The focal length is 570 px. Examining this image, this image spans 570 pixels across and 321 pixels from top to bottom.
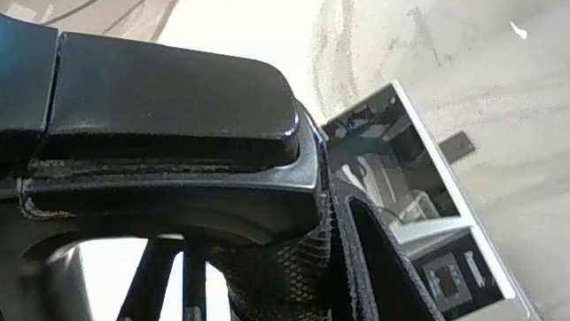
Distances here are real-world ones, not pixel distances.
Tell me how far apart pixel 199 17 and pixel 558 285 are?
103.0 centimetres

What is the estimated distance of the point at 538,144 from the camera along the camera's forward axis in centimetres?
115.2

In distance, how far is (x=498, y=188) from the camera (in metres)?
1.13

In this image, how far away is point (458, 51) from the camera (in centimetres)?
159.2

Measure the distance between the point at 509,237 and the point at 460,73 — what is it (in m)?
0.61

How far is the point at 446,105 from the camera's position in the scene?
4.738ft

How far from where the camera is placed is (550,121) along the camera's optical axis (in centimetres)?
117.9

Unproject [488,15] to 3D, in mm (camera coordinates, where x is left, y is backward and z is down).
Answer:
(-508, -1549, -360)

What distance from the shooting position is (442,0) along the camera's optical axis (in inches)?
60.27

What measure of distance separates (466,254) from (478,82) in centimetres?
99.9

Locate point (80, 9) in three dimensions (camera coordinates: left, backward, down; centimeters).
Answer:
(48.9, -134.9, -35.8)

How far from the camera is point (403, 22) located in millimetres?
1550

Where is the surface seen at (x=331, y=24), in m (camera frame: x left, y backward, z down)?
(-0.114, -1.543, -0.347)

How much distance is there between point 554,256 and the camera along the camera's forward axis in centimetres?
93.8

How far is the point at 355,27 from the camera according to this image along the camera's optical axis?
1548 millimetres

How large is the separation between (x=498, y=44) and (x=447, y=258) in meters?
1.11
